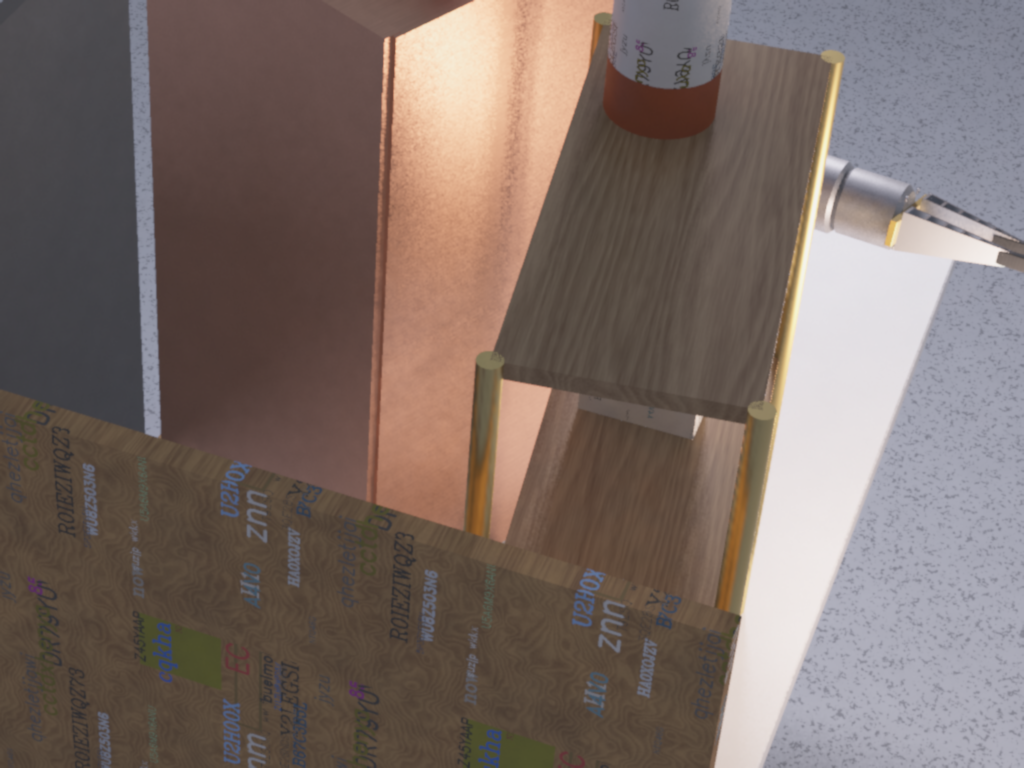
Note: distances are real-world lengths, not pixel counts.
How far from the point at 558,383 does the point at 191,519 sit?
25.9 cm

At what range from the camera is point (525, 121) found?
1.824m

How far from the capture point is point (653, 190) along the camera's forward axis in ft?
5.214

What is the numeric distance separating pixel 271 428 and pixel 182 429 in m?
0.136

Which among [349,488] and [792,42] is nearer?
[349,488]

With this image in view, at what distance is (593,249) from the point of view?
1.538 meters

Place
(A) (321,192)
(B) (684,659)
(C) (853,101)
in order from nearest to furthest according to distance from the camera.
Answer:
(B) (684,659) → (A) (321,192) → (C) (853,101)

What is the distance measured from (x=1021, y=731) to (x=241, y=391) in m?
1.303

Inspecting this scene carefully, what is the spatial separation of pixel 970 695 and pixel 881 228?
1132 mm

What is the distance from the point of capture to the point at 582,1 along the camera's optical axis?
1.800 metres

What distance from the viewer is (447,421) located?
6.415 ft

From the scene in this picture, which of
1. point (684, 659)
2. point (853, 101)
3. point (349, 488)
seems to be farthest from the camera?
point (853, 101)

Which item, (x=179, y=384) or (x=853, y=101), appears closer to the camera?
(x=179, y=384)

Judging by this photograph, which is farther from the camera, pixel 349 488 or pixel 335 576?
pixel 349 488

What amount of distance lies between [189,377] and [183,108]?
0.875 ft

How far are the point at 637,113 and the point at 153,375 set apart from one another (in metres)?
1.784

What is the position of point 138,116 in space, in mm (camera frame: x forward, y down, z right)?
(3764, -405, -566)

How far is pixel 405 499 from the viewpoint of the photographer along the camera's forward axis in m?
1.968

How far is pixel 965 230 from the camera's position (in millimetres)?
1964

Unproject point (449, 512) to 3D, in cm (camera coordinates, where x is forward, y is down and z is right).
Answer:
(202.8, 10.5, -5.1)

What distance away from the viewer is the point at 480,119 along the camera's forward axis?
1.781 meters

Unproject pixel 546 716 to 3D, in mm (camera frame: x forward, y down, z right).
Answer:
(1539, 206, 21)

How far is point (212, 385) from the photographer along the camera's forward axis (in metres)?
2.027
